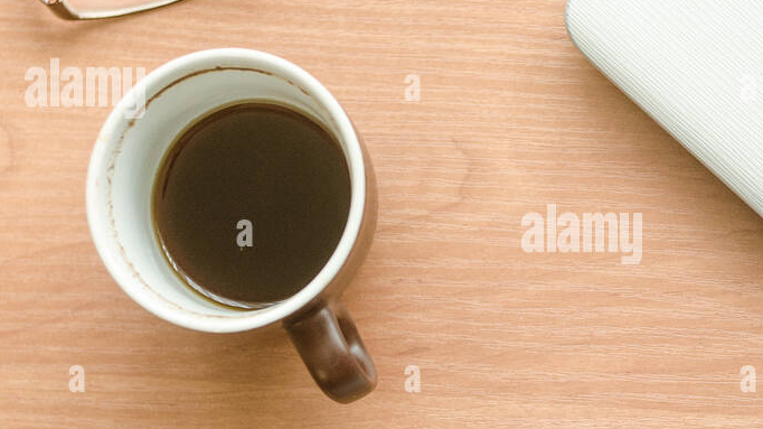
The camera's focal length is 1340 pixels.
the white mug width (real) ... 2.8 inches
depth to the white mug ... 13.8 inches
